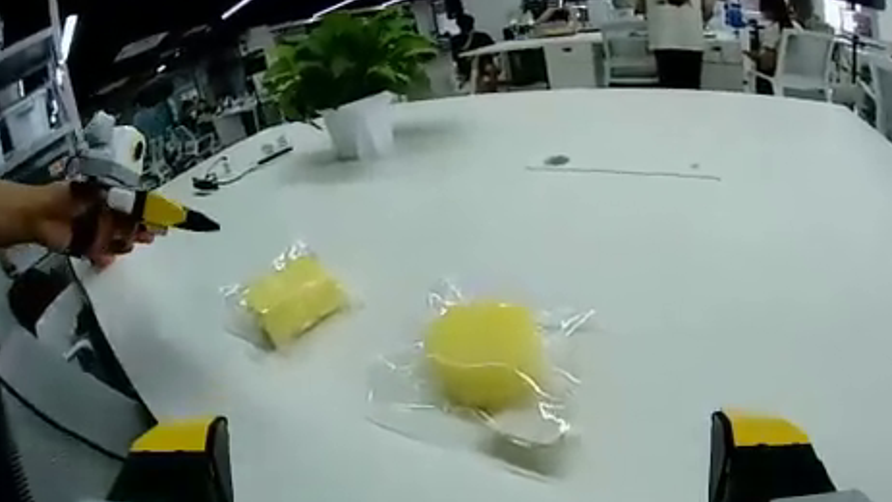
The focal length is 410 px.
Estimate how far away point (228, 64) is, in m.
5.13
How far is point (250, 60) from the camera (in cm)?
519.4
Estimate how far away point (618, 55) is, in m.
2.84
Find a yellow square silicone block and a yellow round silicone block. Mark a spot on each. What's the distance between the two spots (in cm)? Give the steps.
Yellow square silicone block: pixel (298, 296), depth ~ 35.5 cm
Yellow round silicone block: pixel (481, 346), depth ~ 25.9 cm
Difference across the image ~ 16.9 cm
Depth difference = 35.5 - 25.9 = 9.6 cm
Total distance = sqrt(difference across the image**2 + depth difference**2) = sqrt(16.9**2 + 9.6**2) = 19.4 cm
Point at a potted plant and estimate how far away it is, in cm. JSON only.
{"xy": [344, 66], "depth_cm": 68.9}
